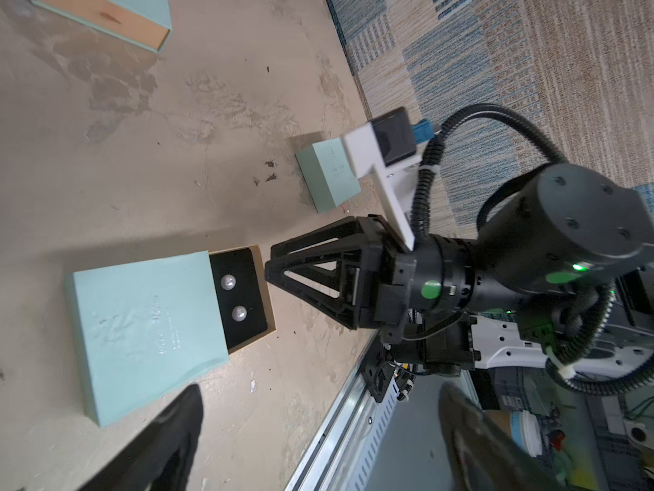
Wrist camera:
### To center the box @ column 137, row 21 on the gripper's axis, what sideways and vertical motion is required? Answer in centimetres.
left by 16.2 centimetres; up by 13.8 centimetres

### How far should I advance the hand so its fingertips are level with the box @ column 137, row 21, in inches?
around 9.2 inches

